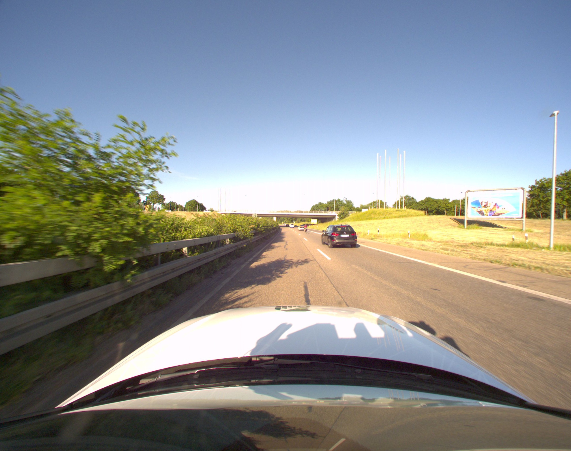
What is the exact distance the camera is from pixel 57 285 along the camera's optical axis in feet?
8.59

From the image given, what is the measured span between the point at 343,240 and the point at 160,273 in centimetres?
1021

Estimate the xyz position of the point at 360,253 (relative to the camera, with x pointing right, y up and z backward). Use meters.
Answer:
(3.63, -1.49, -10.99)

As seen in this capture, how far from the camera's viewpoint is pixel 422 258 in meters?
9.29

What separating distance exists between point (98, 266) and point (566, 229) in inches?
2690

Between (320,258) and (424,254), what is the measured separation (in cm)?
533

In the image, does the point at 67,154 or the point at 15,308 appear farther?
the point at 67,154

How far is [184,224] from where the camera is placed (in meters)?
6.93

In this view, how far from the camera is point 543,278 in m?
5.79

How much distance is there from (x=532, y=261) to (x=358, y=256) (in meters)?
6.53

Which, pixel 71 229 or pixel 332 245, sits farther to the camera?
pixel 332 245

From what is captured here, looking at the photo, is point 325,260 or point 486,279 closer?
point 486,279

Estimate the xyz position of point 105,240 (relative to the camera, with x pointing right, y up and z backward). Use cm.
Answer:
(-239, -21, -277)

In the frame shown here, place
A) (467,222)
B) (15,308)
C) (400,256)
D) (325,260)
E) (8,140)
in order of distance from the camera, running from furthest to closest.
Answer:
(467,222), (400,256), (325,260), (8,140), (15,308)

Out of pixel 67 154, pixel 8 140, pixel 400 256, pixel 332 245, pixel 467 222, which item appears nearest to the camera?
pixel 8 140

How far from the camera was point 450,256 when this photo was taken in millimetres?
9888

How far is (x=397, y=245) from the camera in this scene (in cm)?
1504

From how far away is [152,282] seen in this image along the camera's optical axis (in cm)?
382

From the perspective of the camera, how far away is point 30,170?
2.36m

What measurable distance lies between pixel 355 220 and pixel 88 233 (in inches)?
2667

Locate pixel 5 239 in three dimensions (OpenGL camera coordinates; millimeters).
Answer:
(-2977, -153, -2242)

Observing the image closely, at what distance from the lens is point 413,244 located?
1586 centimetres

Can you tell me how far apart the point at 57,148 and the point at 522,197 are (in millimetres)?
58907
